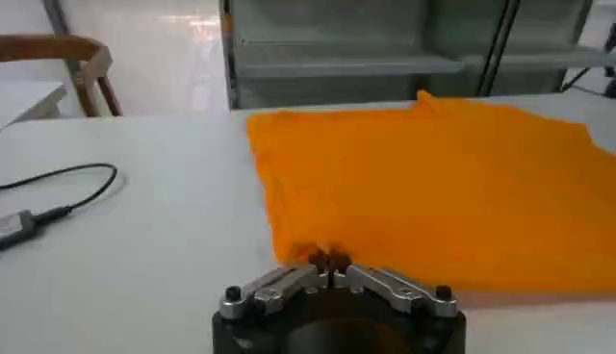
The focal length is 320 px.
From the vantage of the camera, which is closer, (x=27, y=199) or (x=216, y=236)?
(x=216, y=236)

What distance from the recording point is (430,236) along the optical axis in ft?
1.015

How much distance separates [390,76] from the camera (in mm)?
1563

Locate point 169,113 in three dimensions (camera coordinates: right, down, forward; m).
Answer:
(-0.724, -0.353, 1.645)

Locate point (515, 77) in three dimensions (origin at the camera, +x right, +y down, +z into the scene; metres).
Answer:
(1.121, -0.563, 1.710)

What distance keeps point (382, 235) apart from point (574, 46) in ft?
6.869

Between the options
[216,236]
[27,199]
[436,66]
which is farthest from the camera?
[436,66]

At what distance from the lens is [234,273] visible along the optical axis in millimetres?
265

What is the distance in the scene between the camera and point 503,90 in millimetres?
1734

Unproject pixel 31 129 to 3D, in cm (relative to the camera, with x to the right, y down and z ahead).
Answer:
(-42.5, -7.9, 48.2)

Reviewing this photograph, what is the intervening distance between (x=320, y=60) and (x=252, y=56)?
25.6 centimetres

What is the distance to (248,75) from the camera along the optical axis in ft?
3.524

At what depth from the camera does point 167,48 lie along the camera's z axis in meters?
1.492

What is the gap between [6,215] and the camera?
314 mm

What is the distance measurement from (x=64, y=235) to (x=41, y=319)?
94 millimetres

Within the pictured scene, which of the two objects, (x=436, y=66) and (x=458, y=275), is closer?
(x=458, y=275)

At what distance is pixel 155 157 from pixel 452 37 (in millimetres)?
1359

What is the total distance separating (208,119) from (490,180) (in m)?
0.435

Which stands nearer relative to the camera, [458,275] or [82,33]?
[458,275]

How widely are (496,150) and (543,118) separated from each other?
20.3 centimetres

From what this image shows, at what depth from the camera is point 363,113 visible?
57.2cm

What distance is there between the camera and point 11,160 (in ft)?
1.320

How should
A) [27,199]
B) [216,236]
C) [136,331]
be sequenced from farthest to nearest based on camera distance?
1. [27,199]
2. [216,236]
3. [136,331]
